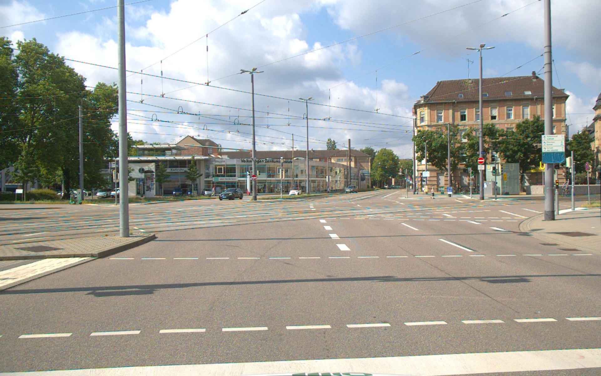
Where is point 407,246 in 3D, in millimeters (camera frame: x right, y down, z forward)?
(2830, 1621, 14005)

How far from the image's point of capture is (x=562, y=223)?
69.5 feet

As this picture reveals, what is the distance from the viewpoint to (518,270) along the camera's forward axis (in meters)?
10.0

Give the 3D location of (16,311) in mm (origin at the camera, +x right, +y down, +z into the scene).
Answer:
(-3622, 1508, 6334)

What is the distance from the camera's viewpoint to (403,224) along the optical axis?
21174 millimetres

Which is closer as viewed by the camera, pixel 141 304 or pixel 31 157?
pixel 141 304

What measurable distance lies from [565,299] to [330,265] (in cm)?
450

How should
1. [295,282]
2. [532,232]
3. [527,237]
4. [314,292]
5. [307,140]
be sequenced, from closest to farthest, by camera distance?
1. [314,292]
2. [295,282]
3. [527,237]
4. [532,232]
5. [307,140]

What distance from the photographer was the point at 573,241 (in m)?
15.4

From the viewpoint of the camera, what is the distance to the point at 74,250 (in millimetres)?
11482

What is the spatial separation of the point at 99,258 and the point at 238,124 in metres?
22.5

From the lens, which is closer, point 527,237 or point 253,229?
point 527,237

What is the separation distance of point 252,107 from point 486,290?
163ft

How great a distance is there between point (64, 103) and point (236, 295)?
2547 inches

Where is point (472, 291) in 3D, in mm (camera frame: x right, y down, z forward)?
(2572, 1569, 7797)

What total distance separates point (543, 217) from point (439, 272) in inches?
707

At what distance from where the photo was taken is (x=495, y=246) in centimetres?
1423

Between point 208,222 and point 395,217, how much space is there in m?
9.00

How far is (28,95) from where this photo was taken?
61428 mm

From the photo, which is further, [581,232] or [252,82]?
[252,82]

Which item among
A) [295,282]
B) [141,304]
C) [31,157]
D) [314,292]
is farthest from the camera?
[31,157]

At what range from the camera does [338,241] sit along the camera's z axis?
49.9 ft

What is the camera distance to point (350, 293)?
7.72 m
